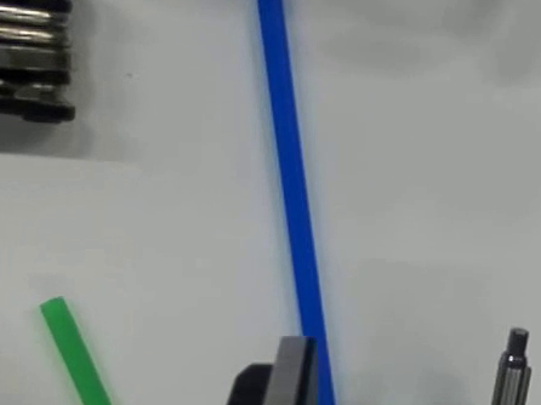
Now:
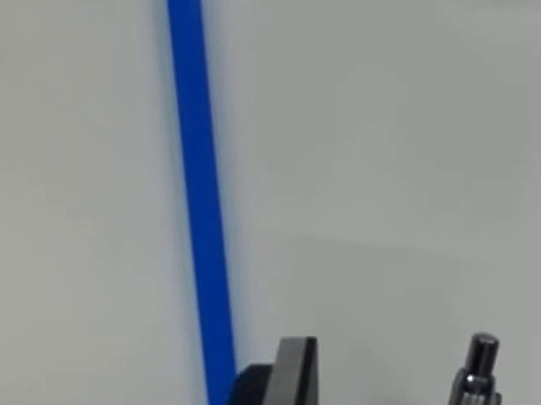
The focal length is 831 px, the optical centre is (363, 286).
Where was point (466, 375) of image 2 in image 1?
[507, 356]
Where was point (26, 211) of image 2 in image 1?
[173, 259]
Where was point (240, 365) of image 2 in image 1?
[332, 359]
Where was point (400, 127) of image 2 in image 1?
[439, 179]
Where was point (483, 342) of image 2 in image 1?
[518, 333]
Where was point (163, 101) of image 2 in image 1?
[269, 172]
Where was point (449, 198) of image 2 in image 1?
[476, 226]
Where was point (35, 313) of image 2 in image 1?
[182, 332]
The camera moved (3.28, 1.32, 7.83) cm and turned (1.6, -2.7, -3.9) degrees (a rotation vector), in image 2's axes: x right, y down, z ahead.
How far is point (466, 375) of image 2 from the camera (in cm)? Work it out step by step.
In image 1: (507, 356)
Lens distortion: small
Without the rotation = (507, 356) rotated by (-1.6, 2.7, 3.9) degrees = (542, 391)
Shift in x = 542 − 466 = 76 px
Pixels from centre = 542 − 363 = 179 px
Depth = (focal length × move right − pixels from centre × move ahead) / shift = (831 × 3.28 − 179 × 7.83) / 76 = (2725.68 − 1401.57) / 76 = 1324.11 / 76 = 17.4 cm
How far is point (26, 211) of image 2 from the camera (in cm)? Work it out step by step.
In image 1: (173, 259)
Lens distortion: small
Without the rotation = (173, 259) rotated by (-1.6, 2.7, 3.9) degrees = (215, 271)
Shift in x = 215 − 26 = 189 px
Pixels from centre = 215 − 363 = -148 px
Depth = (focal length × move right − pixels from centre × move ahead) / shift = (831 × 3.28 − (-148) × 7.83) / 189 = (2725.68 − (-1158.84)) / 189 = 3884.52 / 189 = 20.6 cm
